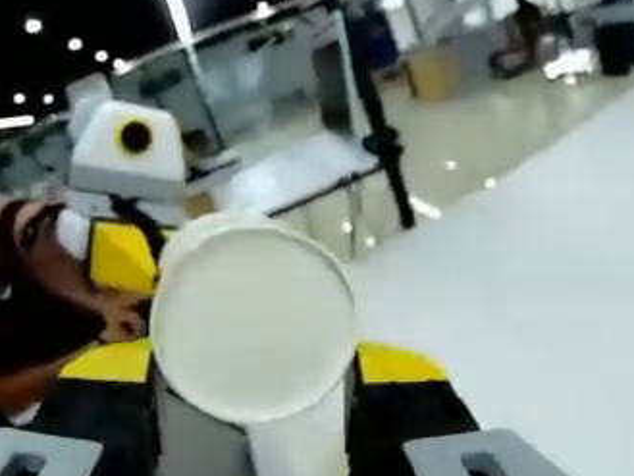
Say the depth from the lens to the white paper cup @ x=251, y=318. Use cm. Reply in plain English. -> The estimated depth of the white paper cup @ x=251, y=318 from the camera is 9.6 centimeters.
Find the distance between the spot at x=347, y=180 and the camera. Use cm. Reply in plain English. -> The camera sees the spot at x=347, y=180 at a depth of 64.8 centimeters.
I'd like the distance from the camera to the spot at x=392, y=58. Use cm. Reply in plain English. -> The spot at x=392, y=58 appears at a camera distance of 582.8 centimeters.
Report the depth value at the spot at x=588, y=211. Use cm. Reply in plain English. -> From the lens, the spot at x=588, y=211 is about 54.0 centimeters away.
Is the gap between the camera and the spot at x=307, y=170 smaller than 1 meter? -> yes
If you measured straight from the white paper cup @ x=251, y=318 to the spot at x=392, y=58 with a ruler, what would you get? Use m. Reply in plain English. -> In the real scene, the white paper cup @ x=251, y=318 and the spot at x=392, y=58 are separated by 6.464 meters, point to point.
